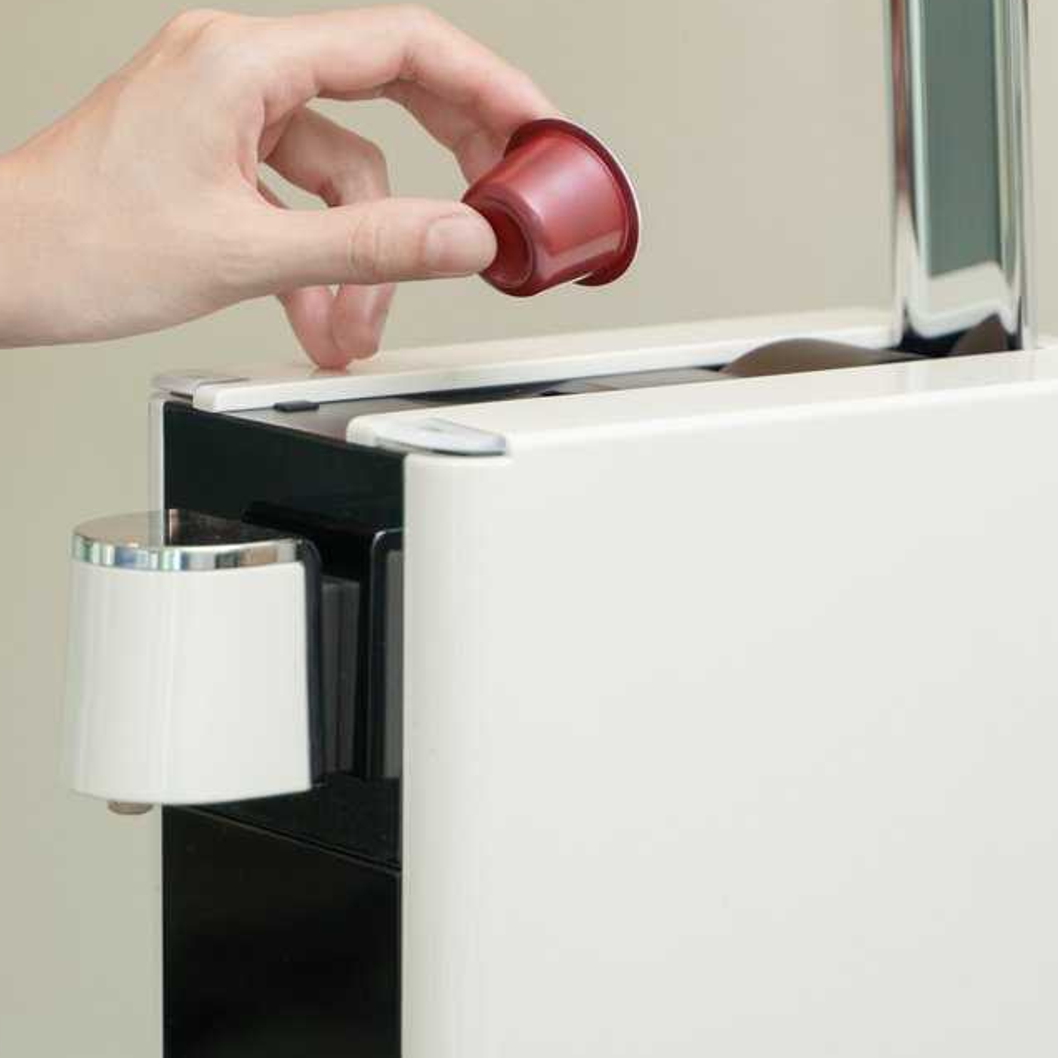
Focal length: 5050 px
(1) For this image, is the white machine body less than 200 cm away from the camera? Answer yes or no.
Solution: Yes
(2) how about the chrome trim ring on spout, is it farther than 54 cm from the camera
Answer yes or no.
Solution: Yes
(3) Please tell me the depth of the point at (350, 983) as seen from the camera. Measure in centimeters.
Solution: About 109.9 cm
(4) Depth to the point at (157, 271), please. Measure in centimeters.
Solution: About 112.9 cm
